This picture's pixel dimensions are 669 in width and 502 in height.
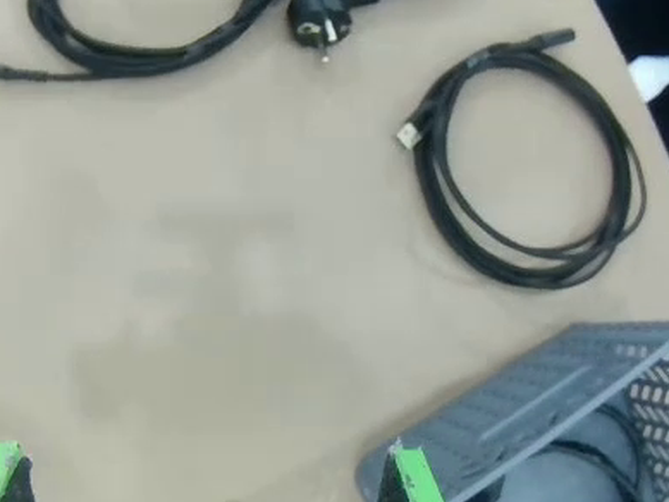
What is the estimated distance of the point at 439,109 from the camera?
381mm

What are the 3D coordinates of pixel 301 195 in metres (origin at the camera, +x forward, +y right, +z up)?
(0.376, -0.019, 0.034)

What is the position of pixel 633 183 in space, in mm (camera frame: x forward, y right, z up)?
(435, 226, 53)

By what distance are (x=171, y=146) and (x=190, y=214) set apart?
0.138 ft

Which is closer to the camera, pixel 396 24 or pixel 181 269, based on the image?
pixel 181 269

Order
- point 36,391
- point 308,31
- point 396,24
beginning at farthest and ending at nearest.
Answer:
point 396,24 > point 308,31 > point 36,391

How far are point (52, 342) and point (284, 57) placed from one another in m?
0.224

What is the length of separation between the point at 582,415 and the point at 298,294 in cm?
17.8

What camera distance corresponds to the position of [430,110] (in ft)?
1.265

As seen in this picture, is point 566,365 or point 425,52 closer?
point 566,365

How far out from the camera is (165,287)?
1.164 ft

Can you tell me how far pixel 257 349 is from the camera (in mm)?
365

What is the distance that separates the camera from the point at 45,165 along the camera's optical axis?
1.119 feet

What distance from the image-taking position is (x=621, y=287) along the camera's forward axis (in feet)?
1.403

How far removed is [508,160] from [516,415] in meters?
0.173

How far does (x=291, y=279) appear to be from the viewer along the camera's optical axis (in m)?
0.372

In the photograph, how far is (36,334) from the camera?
33.6cm

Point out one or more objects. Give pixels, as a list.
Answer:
- dark cord [602, 490]
